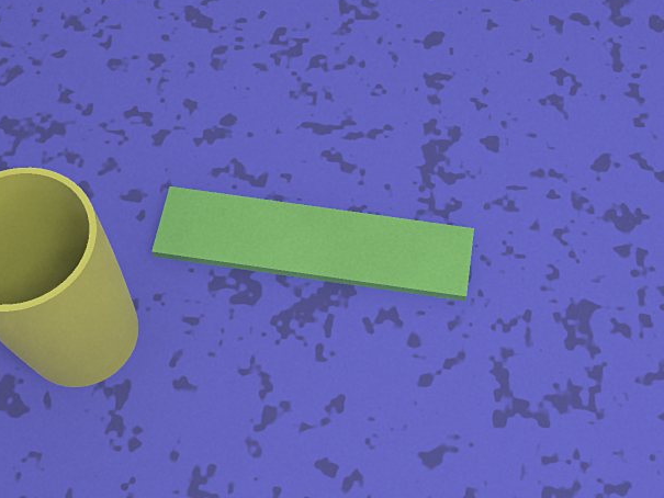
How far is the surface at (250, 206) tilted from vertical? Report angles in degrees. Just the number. 90
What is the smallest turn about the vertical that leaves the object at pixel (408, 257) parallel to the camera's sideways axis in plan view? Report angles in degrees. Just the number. 9
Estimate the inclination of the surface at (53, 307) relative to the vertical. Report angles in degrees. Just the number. 0
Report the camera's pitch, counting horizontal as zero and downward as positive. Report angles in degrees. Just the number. 64
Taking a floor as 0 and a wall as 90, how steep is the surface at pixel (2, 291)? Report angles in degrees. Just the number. 87
